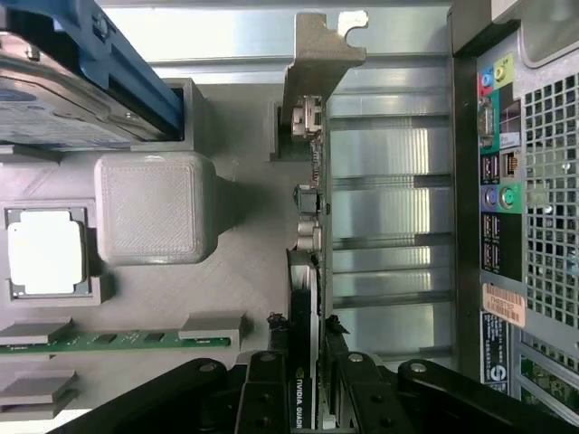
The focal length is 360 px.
[INFO] distance camera to the surface at 403,386 (cm): 9.7
[INFO] lens-to-surface at 80,25 distance (cm): 8.8
[INFO] the surface at 300,257 camera depth (cm): 14.7
[INFO] depth of the surface at 50,101 (cm): 11.8
[INFO] the surface at 98,364 depth (cm): 23.0
